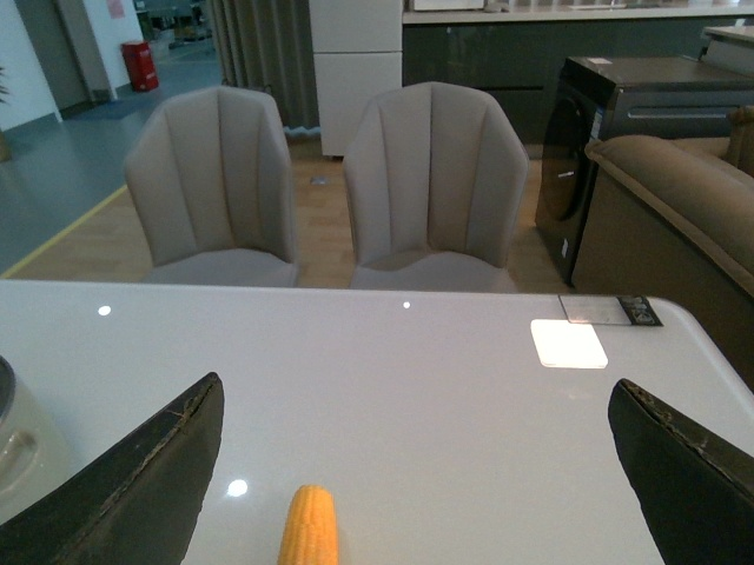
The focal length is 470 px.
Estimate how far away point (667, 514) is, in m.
0.08
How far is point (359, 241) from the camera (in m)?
1.30
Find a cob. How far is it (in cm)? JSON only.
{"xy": [309, 523], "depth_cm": 38.1}
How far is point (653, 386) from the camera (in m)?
0.59
